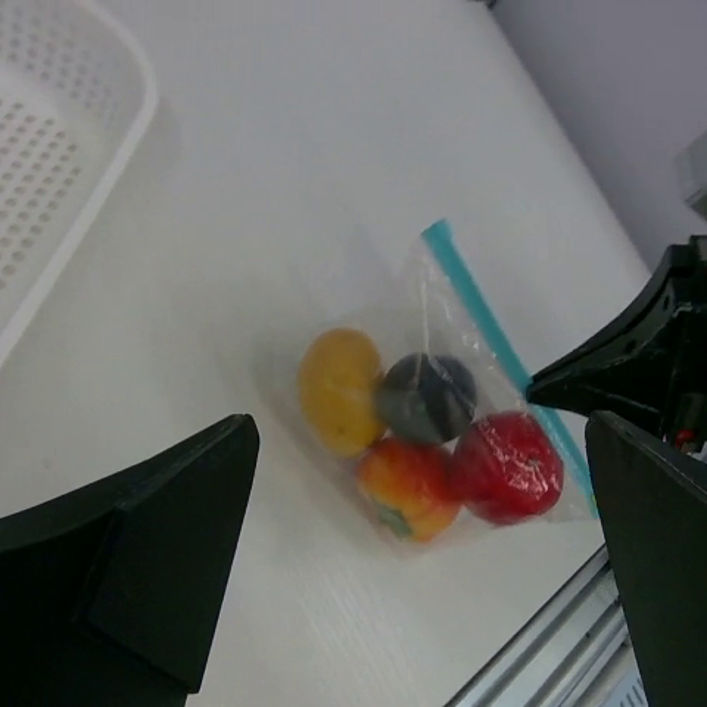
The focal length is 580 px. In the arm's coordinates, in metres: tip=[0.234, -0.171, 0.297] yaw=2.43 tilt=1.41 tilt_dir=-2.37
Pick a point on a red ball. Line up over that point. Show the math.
Red ball: at (507, 470)
Where the gripper would land: (194, 572)
Error right in the picture: about 0.150 m
Error up in the picture: about 0.057 m
Picture right, in the arm's axes = (cos(yaw), sin(yaw)) = (cos(2.43), sin(2.43)) = (-0.757, 0.653)
Picture up, in the arm's axes = (-sin(yaw), cos(yaw)) = (-0.653, -0.757)
Move = error right * picture right + error up * picture up = 0.150 * (-0.757, 0.653) + 0.057 * (-0.653, -0.757) = (-0.151, 0.055) m
New position = tip + move = (0.234, -0.171) + (-0.151, 0.055) = (0.083, -0.116) m
Length of the move = sqrt((-0.151)^2 + 0.055^2) = 0.161 m
Lined up before the move (within 0.02 m)? 0.161 >= 0.02, so no
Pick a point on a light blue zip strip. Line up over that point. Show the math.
Light blue zip strip: at (439, 239)
Where the gripper would land: (194, 572)
Error right in the picture: about 0.066 m
Error up in the picture: about 0.161 m
Picture right, in the arm's axes = (cos(yaw), sin(yaw)) = (cos(2.43), sin(2.43)) = (-0.757, 0.653)
Picture up, in the arm's axes = (-sin(yaw), cos(yaw)) = (-0.653, -0.757)
Move = error right * picture right + error up * picture up = 0.066 * (-0.757, 0.653) + 0.161 * (-0.653, -0.757) = (-0.155, -0.079) m
New position = tip + move = (0.234, -0.171) + (-0.155, -0.079) = (0.079, -0.250) m
Length of the move = sqrt((-0.155)^2 + (-0.079)^2) = 0.174 m
Lined up before the move (within 0.02 m)? 0.174 >= 0.02, so no
